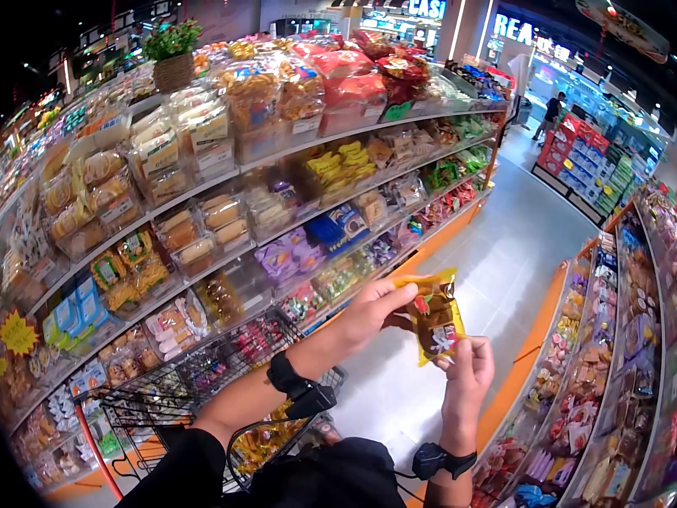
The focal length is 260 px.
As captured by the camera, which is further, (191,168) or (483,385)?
(191,168)

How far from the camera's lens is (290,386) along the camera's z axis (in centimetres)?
30.4

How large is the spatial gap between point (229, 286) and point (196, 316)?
26.8cm

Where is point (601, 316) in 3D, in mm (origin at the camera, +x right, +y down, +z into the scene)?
(1364, 324, 795)

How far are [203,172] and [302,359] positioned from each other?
0.455 metres

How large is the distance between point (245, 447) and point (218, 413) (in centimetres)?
67.8

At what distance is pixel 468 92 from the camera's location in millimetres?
1085

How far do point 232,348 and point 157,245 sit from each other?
1.773ft

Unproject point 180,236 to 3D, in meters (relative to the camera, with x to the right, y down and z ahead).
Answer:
(-0.405, -0.047, 0.579)

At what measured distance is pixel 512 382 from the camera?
4.029 ft

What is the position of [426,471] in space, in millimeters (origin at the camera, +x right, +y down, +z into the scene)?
(118, 313, 259)

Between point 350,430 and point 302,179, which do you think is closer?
point 302,179

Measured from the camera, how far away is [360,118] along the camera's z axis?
716 millimetres

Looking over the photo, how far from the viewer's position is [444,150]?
124.7 cm

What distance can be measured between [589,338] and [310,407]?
136.5 cm

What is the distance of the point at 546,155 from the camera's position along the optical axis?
11.649ft

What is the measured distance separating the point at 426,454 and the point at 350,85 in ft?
2.696

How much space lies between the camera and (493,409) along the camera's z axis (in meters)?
1.154

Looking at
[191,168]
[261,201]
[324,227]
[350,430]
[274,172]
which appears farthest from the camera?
[350,430]

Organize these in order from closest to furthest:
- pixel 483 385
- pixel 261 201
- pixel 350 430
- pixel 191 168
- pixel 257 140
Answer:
1. pixel 483 385
2. pixel 191 168
3. pixel 257 140
4. pixel 261 201
5. pixel 350 430

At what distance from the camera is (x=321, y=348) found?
296 mm

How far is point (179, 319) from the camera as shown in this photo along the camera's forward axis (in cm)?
79.3

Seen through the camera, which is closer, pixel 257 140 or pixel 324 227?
pixel 257 140
